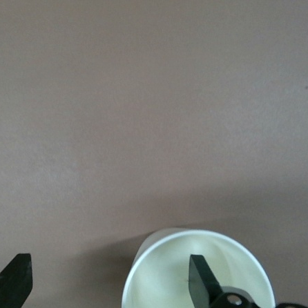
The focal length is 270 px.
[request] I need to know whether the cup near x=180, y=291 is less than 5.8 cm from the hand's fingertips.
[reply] no
